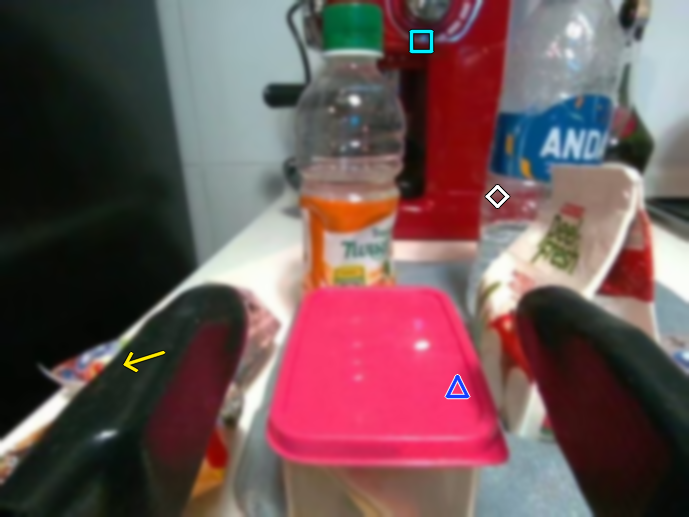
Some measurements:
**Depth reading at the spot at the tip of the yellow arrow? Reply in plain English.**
The spot at the tip of the yellow arrow sits about 6.4 cm away.

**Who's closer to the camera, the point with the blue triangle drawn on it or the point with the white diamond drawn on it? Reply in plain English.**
The point with the blue triangle drawn on it is nearer the lens.

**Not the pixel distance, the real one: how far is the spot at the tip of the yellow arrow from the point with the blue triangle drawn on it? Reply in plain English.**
Roughly 9.7 cm.

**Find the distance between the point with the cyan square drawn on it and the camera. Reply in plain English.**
Approximately 39.3 cm.

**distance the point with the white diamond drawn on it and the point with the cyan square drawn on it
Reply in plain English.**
roughly 20.9 cm

